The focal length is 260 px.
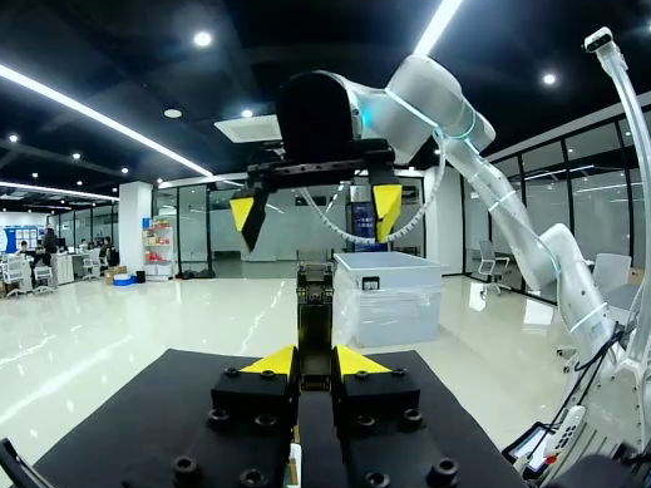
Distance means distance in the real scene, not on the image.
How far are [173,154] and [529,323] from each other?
568.2 cm

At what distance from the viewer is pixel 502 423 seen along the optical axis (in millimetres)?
1034

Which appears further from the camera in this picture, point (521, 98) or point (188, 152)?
point (188, 152)

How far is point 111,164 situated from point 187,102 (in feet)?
10.069

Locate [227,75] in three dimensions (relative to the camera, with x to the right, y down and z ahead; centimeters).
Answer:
(-103.6, -179.9, 226.3)

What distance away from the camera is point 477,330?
255.4cm

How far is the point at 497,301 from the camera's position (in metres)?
3.584

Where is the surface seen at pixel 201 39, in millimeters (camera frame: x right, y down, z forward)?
(-931, -1554, 1382)

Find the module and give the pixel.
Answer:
[315,300]

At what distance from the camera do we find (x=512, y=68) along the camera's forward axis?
6.059ft

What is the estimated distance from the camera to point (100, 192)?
481.3cm

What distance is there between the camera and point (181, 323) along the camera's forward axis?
2.867 metres

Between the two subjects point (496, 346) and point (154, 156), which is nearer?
point (496, 346)

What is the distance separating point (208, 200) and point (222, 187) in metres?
0.433

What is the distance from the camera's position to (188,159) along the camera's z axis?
13.840ft

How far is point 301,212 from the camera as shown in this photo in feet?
18.995

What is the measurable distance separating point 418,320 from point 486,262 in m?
3.306

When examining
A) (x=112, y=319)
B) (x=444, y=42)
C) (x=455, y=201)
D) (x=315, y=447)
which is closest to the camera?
(x=315, y=447)
